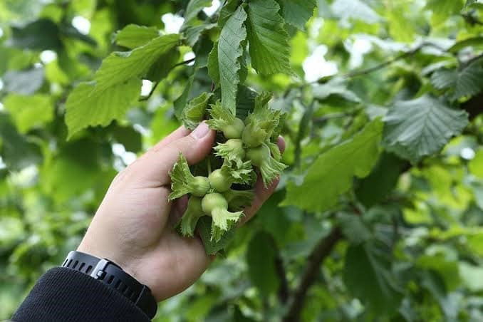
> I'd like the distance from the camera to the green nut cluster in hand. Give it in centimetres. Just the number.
50.2
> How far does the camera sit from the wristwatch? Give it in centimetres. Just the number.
55.2
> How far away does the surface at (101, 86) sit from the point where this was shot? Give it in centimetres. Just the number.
60.4
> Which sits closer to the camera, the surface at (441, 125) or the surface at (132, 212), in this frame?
surface at (132, 212)
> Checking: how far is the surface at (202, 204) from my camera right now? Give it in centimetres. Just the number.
50.9
